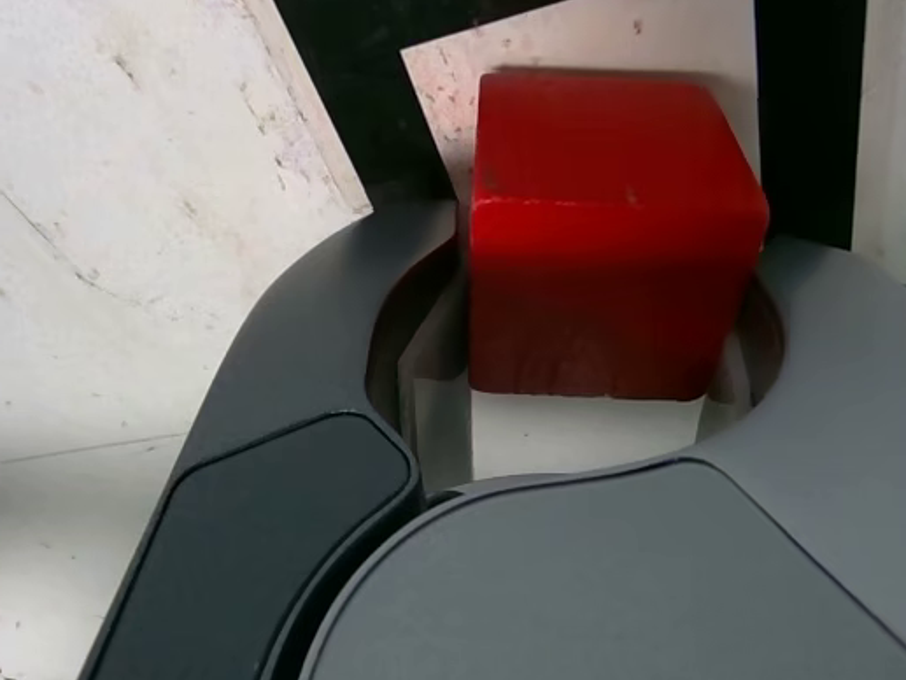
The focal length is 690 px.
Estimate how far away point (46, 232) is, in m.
0.154
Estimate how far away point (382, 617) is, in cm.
5.5
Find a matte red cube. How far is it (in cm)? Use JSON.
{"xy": [619, 214], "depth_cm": 8.9}
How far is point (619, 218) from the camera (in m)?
0.089
